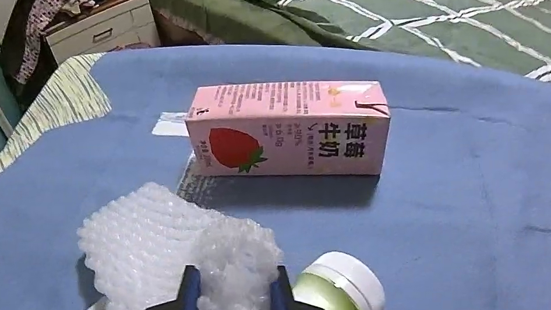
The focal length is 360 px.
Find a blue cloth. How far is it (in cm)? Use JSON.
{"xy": [469, 251], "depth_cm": 16.6}
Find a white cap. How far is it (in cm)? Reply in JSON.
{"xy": [359, 281], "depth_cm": 13.3}
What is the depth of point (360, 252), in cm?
18.2
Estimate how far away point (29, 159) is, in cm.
29.7
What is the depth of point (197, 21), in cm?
132.6
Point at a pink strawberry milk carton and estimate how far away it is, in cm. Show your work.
Pixel: (289, 127)
Edges: (187, 128), (389, 128)
Size in the image = 389 − 187 = 202 px
Actual size ≈ 11.8 cm
Distance = focal length × actual size ÷ size in the image = 360 × 11.8 ÷ 202 = 21.0 cm
